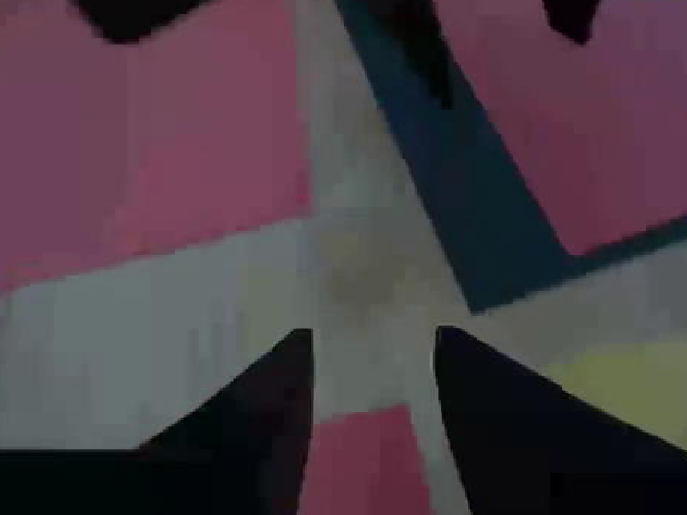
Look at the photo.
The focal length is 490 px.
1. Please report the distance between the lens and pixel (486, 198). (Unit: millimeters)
166 mm.
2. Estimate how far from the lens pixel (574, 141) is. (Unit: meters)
0.17 m.
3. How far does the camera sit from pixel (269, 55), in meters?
0.22 m.
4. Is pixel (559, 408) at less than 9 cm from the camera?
Yes.
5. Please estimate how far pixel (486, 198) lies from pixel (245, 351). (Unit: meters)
0.10 m.
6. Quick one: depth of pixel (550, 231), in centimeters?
16 cm.
